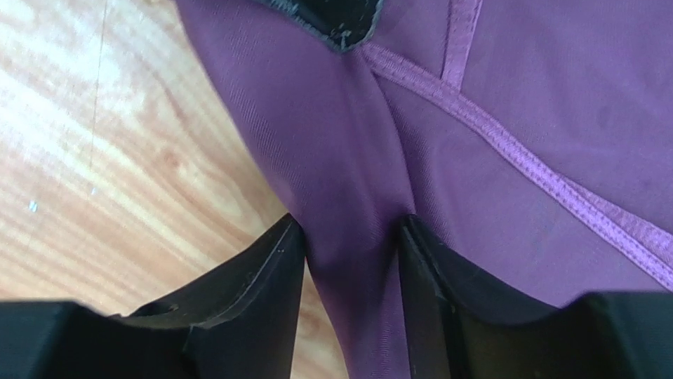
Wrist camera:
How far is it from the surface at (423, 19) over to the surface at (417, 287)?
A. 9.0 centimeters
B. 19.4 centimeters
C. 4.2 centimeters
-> A
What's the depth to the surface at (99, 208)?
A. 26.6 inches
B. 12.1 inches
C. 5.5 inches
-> C
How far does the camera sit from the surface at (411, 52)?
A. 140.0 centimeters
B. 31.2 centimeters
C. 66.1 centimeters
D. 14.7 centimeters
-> D
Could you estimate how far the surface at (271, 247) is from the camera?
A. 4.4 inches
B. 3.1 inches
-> A
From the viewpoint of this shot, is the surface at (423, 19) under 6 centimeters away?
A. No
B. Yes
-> A
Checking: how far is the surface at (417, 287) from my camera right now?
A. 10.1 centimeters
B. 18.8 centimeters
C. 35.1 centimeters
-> A
